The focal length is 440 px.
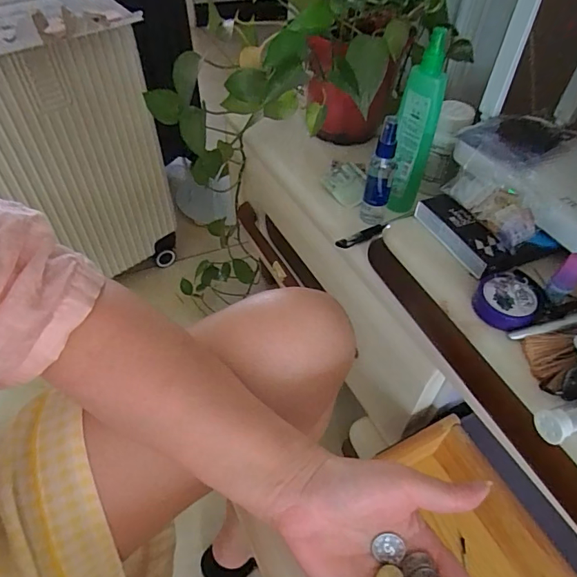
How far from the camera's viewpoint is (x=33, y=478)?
12.67 inches

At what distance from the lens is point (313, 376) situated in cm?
34.6

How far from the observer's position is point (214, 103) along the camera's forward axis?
63.3 centimetres

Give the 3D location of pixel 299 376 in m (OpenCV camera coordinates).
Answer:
(0.009, 0.070, 0.342)

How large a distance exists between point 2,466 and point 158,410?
14.5 centimetres

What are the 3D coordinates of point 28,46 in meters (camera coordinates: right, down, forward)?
(-0.342, -0.317, 0.602)

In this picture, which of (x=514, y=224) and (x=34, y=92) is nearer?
(x=514, y=224)

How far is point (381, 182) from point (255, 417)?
352 mm

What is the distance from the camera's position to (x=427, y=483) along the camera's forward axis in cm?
25.9

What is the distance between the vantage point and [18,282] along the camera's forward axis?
0.803ft

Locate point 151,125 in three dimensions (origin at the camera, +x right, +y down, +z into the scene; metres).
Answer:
(-0.267, -0.317, 0.881)

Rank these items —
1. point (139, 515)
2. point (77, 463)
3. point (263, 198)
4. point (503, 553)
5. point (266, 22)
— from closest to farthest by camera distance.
1. point (77, 463)
2. point (139, 515)
3. point (503, 553)
4. point (266, 22)
5. point (263, 198)

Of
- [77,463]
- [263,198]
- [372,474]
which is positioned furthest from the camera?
[263,198]

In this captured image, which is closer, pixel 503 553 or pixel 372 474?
pixel 372 474

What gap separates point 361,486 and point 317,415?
0.13 metres

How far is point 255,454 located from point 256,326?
0.10m

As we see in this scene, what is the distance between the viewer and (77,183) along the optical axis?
83.2cm

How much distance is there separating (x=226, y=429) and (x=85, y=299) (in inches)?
4.86

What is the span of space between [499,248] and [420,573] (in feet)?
0.94

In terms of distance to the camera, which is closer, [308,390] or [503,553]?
[308,390]

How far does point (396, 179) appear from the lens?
562 mm

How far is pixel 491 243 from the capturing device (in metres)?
0.41

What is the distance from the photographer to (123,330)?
0.29 meters
